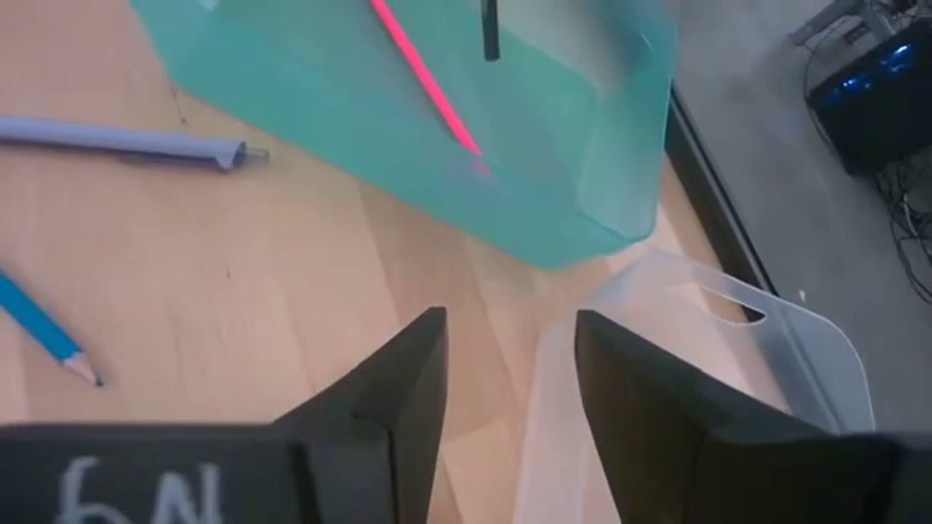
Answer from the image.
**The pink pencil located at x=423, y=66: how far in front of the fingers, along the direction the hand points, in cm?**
22.1 cm.

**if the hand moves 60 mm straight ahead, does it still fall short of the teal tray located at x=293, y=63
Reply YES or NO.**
YES.

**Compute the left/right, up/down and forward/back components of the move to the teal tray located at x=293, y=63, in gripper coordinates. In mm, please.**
Left 80 mm, up 63 mm, forward 108 mm.

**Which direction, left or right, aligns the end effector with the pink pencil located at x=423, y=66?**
Left.

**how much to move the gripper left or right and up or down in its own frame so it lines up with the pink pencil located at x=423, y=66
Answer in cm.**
Left 3.8 cm, up 6.5 cm.

